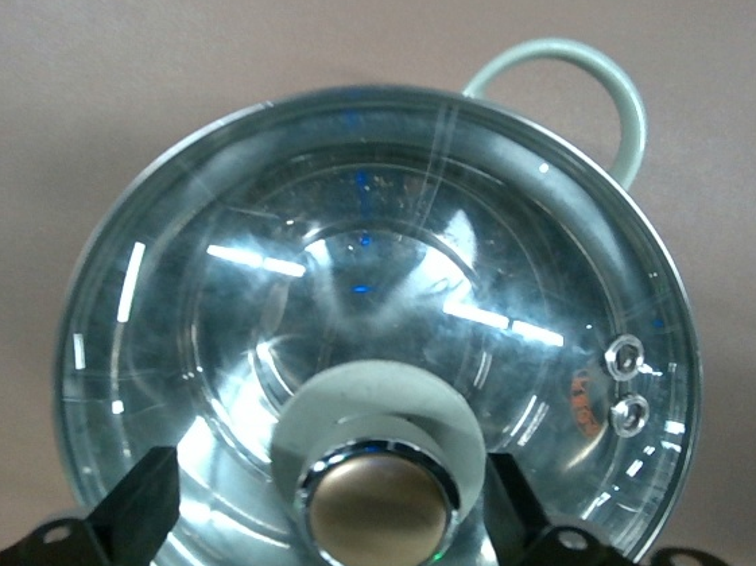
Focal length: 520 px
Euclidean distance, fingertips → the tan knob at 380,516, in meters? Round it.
0.04

